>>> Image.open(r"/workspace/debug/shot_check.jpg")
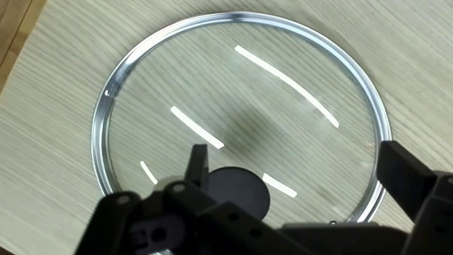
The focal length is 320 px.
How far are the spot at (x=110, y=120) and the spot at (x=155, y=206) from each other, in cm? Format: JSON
{"value_cm": 21.8}
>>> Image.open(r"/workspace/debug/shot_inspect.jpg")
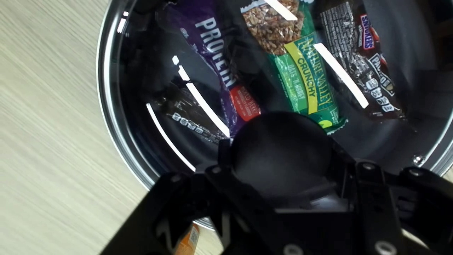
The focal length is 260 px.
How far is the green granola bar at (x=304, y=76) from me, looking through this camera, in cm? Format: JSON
{"value_cm": 21.7}
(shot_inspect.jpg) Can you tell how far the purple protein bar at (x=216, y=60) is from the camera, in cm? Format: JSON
{"value_cm": 20.8}
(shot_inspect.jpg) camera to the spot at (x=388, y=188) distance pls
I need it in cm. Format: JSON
{"value_cm": 9.5}
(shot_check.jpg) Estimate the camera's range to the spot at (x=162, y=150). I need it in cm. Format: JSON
{"value_cm": 31.5}
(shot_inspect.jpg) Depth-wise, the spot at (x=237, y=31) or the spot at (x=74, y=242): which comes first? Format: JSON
{"value": "spot at (x=237, y=31)"}
